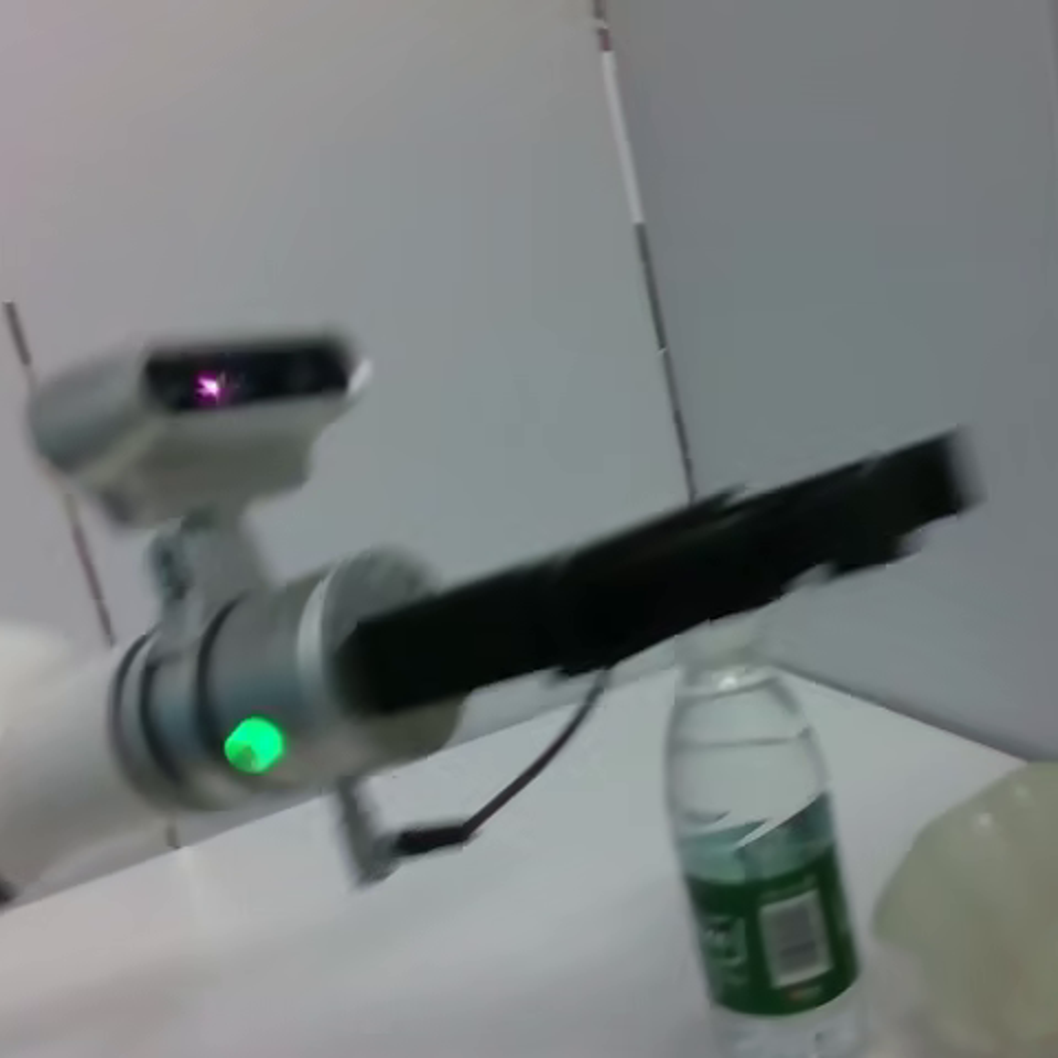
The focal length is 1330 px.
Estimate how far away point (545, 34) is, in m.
0.886
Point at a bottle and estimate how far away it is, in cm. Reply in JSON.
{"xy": [748, 787], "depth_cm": 46.5}
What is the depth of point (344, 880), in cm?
73.9
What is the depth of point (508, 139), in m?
0.883
